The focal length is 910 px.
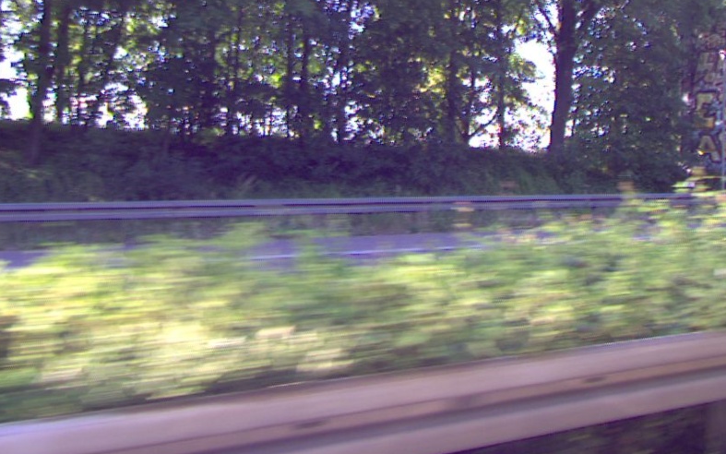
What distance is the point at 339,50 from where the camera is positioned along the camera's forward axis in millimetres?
23588

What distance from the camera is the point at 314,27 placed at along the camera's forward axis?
21.2 m

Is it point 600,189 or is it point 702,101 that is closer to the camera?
point 600,189

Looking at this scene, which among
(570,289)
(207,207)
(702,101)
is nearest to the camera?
(570,289)

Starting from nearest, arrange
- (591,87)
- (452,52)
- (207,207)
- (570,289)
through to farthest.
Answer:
(570,289) < (207,207) < (452,52) < (591,87)

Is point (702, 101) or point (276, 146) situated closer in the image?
point (276, 146)

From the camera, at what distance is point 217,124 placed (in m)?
25.5

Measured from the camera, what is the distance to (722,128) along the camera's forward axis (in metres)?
31.5

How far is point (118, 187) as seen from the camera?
19542 millimetres

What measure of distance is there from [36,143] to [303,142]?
8242 mm

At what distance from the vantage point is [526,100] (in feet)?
119

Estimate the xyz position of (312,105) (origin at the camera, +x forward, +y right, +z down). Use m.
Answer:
(22.62, -1.29, -2.93)

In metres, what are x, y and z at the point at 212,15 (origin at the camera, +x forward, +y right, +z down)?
(17.66, -3.01, -4.05)

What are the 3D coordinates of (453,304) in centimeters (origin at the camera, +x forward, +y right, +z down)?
(327, 31, 26)

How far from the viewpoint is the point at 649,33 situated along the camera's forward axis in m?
31.2

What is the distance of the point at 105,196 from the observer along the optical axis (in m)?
19.6

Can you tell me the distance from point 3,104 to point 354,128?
9.27m

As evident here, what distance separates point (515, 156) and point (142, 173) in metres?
13.3

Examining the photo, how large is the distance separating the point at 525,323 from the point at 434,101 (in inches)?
906

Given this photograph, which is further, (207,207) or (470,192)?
(470,192)

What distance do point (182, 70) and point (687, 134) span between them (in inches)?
776

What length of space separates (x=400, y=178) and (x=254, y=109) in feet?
17.3

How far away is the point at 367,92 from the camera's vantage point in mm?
24227
